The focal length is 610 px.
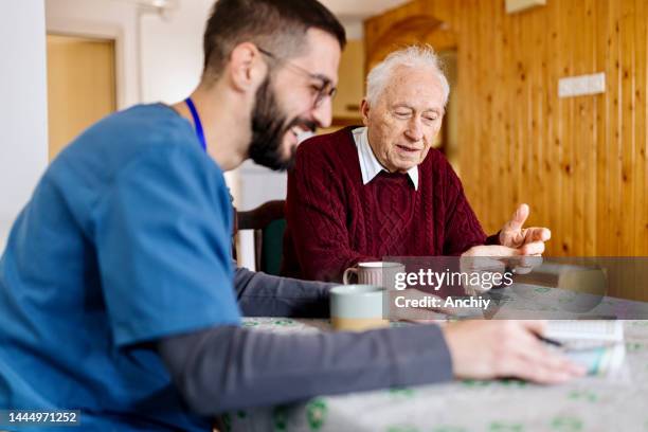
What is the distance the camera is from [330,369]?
641 millimetres

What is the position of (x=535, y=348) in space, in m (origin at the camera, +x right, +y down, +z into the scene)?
(0.24, 0.15, 0.69)

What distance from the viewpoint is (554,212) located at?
394 centimetres

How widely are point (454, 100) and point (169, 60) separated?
3203 millimetres

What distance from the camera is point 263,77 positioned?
87 centimetres

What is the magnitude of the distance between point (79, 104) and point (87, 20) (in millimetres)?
641

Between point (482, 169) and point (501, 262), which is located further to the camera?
point (482, 169)

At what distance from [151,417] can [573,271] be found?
1.02 metres

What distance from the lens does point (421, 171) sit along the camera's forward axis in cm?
186

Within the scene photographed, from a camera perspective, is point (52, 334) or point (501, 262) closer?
point (52, 334)

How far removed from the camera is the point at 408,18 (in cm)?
511

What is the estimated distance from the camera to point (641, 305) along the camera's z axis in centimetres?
121

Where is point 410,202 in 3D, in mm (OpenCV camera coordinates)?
(252, -39, 1776)

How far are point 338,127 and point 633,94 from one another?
2.86 metres

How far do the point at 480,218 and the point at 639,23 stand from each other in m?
1.71

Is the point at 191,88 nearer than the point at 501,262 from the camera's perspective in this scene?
No

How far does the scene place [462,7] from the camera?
15.2 ft

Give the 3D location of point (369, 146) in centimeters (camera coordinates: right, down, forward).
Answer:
(13, -20, 179)

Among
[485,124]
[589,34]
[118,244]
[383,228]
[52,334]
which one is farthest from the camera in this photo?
[485,124]

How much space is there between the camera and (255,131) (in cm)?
89

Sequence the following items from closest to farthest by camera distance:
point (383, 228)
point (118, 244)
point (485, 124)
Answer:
1. point (118, 244)
2. point (383, 228)
3. point (485, 124)

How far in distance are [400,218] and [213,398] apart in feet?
3.90

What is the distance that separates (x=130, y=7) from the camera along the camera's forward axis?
4680mm
